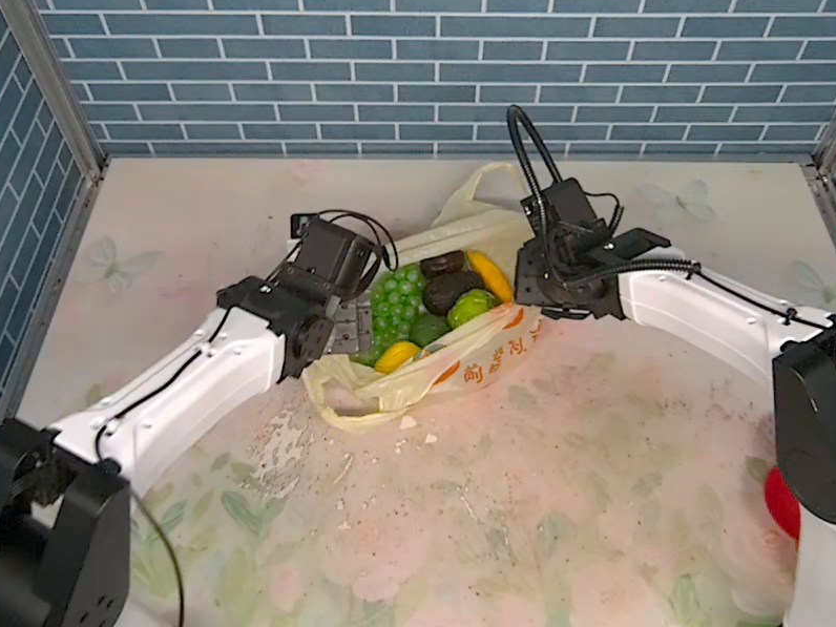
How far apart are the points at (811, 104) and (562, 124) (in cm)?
38.4
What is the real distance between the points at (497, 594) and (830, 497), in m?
0.42
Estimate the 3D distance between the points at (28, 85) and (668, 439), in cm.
98.9
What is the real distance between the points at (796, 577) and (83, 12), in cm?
105.8
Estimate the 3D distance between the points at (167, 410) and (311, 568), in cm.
42.1
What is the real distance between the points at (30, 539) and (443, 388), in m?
0.49
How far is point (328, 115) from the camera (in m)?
1.20
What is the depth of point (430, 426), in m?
0.94
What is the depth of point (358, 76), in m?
1.16
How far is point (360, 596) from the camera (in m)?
0.82
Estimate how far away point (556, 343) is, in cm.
102.0
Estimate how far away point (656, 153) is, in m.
1.28
